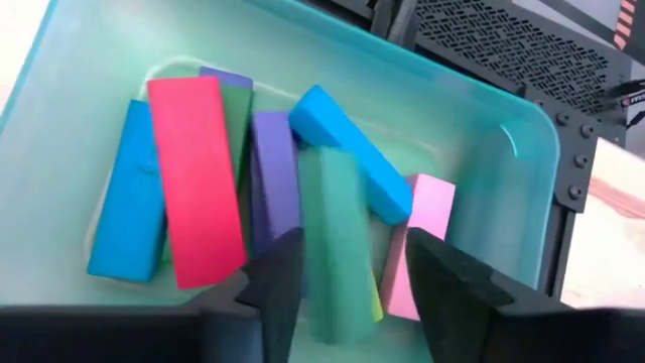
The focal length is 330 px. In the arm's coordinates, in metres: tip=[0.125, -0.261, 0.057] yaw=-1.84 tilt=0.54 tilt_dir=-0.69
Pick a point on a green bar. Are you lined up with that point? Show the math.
Green bar: pixel (343, 242)
Going straight down, the gripper lands at: (337, 236)
Gap right in the picture: about 0.003 m
Gap up in the picture: about -0.002 m
Picture right, in the arm's axes = (cos(yaw), sin(yaw)) = (cos(-1.84), sin(-1.84)) = (-0.266, -0.964)
Picture up, in the arm's axes = (-sin(yaw), cos(yaw)) = (0.964, -0.266)
Move = gap right * picture right + gap up * picture up = 0.003 * (-0.266, -0.964) + (-0.002) * (0.964, -0.266) = (-0.003, -0.002) m
Target = tip + move = (0.125, -0.261) + (-0.003, -0.002) = (0.122, -0.263) m
Distance to move = sqrt((-0.003)^2 + (-0.002)^2) = 0.004 m
Lined up (within 0.02 m)? 0.004 < 0.02, so yes
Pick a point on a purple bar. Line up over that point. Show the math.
Purple bar: pixel (274, 172)
Going straight down, the gripper lands at: (337, 236)
Gap right in the picture: about -0.025 m
Gap up in the picture: about 0.025 m
Picture right, in the arm's axes = (cos(yaw), sin(yaw)) = (cos(-1.84), sin(-1.84)) = (-0.266, -0.964)
Picture up, in the arm's axes = (-sin(yaw), cos(yaw)) = (0.964, -0.266)
Move = gap right * picture right + gap up * picture up = -0.025 * (-0.266, -0.964) + 0.025 * (0.964, -0.266) = (0.031, 0.017) m
Target = tip + move = (0.125, -0.261) + (0.031, 0.017) = (0.156, -0.244) m
Distance to move = sqrt(0.031^2 + 0.017^2) = 0.035 m
Lined up to begin with (within 0.02 m)? 0.035 >= 0.02, so no
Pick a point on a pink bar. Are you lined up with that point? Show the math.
Pink bar: pixel (432, 207)
Going straight down, the gripper lands at: (337, 236)
Gap right in the picture: about 0.062 m
Gap up in the picture: about 0.014 m
Picture right, in the arm's axes = (cos(yaw), sin(yaw)) = (cos(-1.84), sin(-1.84)) = (-0.266, -0.964)
Picture up, in the arm's axes = (-sin(yaw), cos(yaw)) = (0.964, -0.266)
Move = gap right * picture right + gap up * picture up = 0.062 * (-0.266, -0.964) + 0.014 * (0.964, -0.266) = (-0.003, -0.063) m
Target = tip + move = (0.125, -0.261) + (-0.003, -0.063) = (0.122, -0.324) m
Distance to move = sqrt((-0.003)^2 + (-0.063)^2) = 0.063 m
Lined up (within 0.02 m)? 0.063 >= 0.02, so no
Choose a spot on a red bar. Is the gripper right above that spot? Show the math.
Red bar: pixel (197, 176)
Going straight down, the gripper lands at: (337, 236)
Gap right in the picture: about -0.054 m
Gap up in the picture: about 0.022 m
Picture right, in the arm's axes = (cos(yaw), sin(yaw)) = (cos(-1.84), sin(-1.84)) = (-0.266, -0.964)
Picture up, in the arm's axes = (-sin(yaw), cos(yaw)) = (0.964, -0.266)
Move = gap right * picture right + gap up * picture up = -0.054 * (-0.266, -0.964) + 0.022 * (0.964, -0.266) = (0.036, 0.046) m
Target = tip + move = (0.125, -0.261) + (0.036, 0.046) = (0.161, -0.215) m
Distance to move = sqrt(0.036^2 + 0.046^2) = 0.058 m
Lined up (within 0.02 m)? 0.058 >= 0.02, so no
